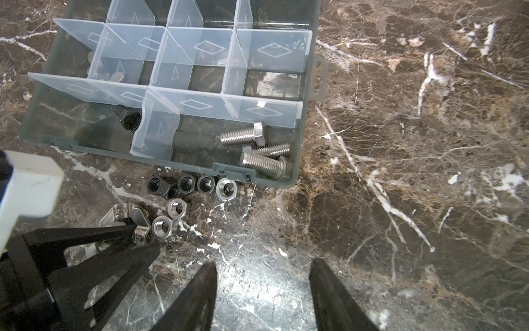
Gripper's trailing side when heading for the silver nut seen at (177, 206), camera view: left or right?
right
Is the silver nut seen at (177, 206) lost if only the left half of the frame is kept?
no
